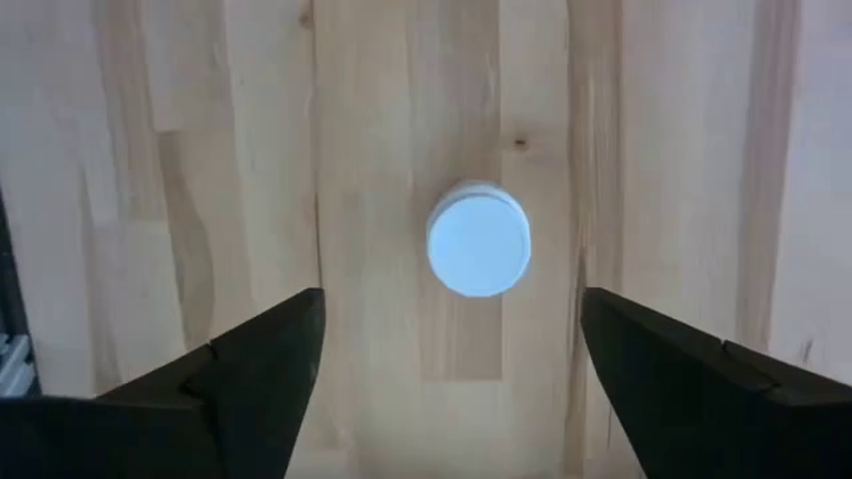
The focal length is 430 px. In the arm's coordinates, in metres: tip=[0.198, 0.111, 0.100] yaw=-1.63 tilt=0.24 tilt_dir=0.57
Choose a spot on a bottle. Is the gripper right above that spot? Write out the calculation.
Bottle: at (478, 240)
Going straight down, the gripper lands at: (471, 275)
Error right in the picture ≈ 0.002 m
Error up in the picture ≈ 0.012 m
Picture right, in the arm's axes = (cos(yaw), sin(yaw)) = (cos(-1.63), sin(-1.63)) = (-0.059, -0.998)
Picture up, in the arm's axes = (-sin(yaw), cos(yaw)) = (0.998, -0.059)
Move = error right × picture right + error up × picture up = 0.002 × (-0.059, -0.998) + 0.012 × (0.998, -0.059) = (0.012, -0.003) m
Goal = tip + move = (0.198, 0.111) + (0.012, -0.003) = (0.210, 0.108) m
Length of the move = √(0.012² + (-0.003)²) = 0.012 m
Lined up (within 0.02 m)? 0.012 < 0.02, so yes
